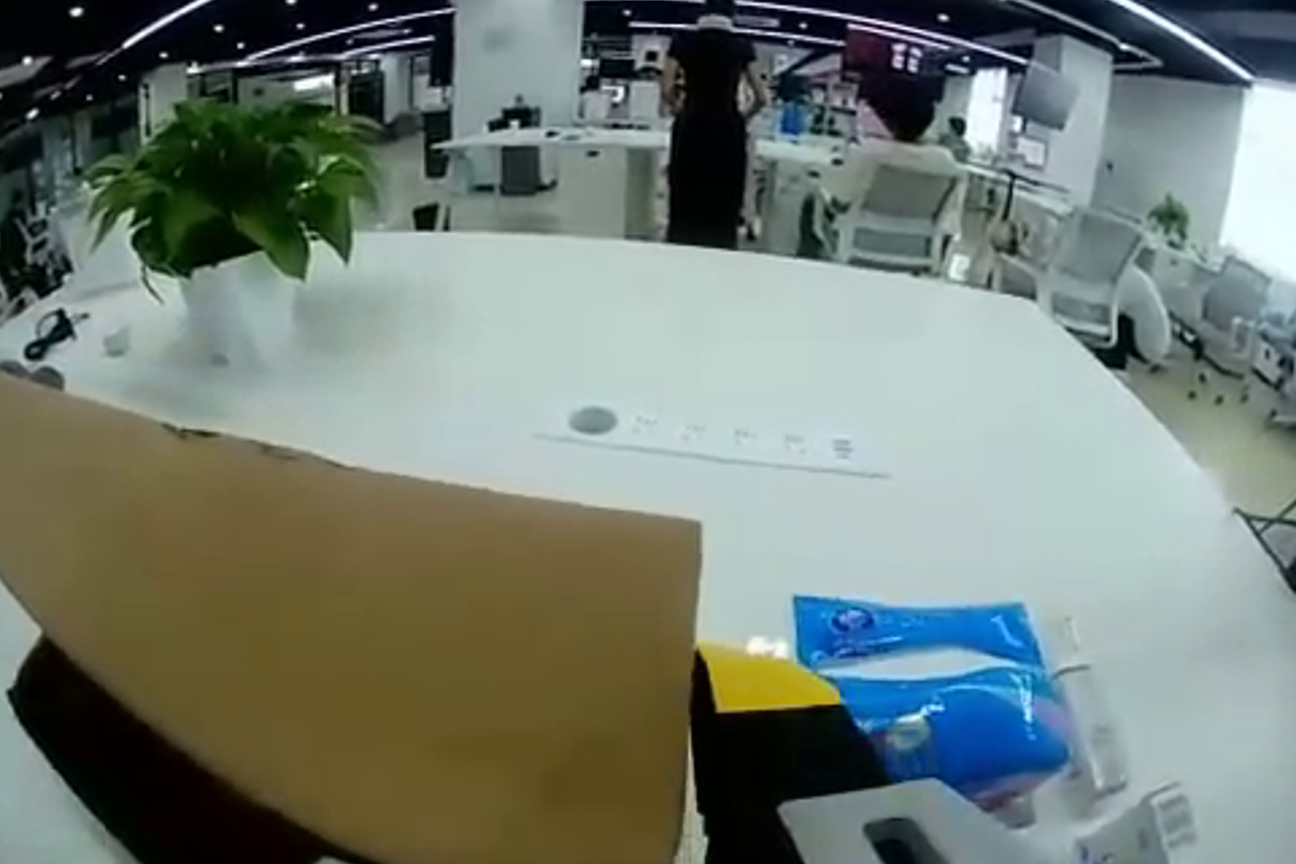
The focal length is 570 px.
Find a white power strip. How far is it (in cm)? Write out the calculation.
Pixel: (603, 427)
Endpoints: (556, 421), (872, 459)
Span in the image = √((872 - 556)² + (459 - 421)²) = 318 px
True span ≈ 26.6 cm
Depth = focal length × true span / span in the image = 570 × 26.6 / 318 = 47.7 cm
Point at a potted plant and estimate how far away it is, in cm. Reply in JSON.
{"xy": [230, 198], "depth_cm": 42.1}
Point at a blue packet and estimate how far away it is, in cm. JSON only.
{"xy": [843, 630], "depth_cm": 23.0}
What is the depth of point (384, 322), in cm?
62.9
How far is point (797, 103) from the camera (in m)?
4.794
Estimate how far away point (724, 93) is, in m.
2.320
